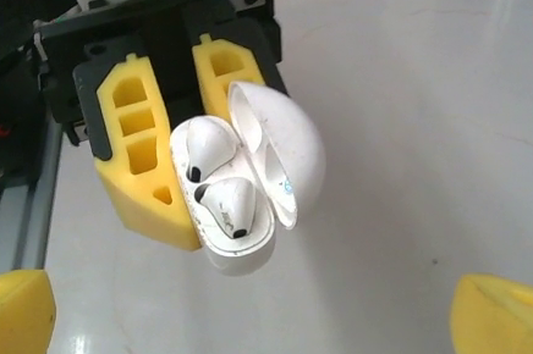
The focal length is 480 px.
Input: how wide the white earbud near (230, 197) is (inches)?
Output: 0.5 inches.
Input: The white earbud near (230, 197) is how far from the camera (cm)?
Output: 12.4 centimeters.
